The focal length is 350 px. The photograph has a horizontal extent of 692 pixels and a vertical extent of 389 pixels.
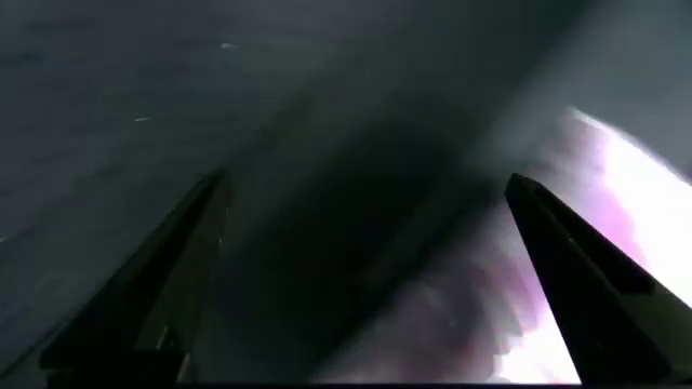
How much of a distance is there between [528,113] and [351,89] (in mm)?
149

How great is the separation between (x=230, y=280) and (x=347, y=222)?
0.10 metres

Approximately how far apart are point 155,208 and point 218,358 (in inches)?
4.78

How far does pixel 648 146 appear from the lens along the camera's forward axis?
26.4cm

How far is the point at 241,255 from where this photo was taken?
0.935 feet

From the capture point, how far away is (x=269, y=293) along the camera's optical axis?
276 millimetres

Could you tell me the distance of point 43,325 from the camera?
0.876 feet

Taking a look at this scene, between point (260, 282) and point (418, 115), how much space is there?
0.19 meters

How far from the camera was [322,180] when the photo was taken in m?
0.30

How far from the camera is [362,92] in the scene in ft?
1.06

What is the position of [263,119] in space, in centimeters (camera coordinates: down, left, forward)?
(-7.0, 6.9, 30.3)

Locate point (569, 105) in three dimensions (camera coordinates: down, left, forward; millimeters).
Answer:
(-77, -181, 285)

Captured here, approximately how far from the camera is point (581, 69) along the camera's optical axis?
296 mm

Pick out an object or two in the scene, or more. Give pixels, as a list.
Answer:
- pink-and-white soft pack [638,205]

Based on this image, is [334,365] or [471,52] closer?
[334,365]

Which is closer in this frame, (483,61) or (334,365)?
(334,365)

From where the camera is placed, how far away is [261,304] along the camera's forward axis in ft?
0.90
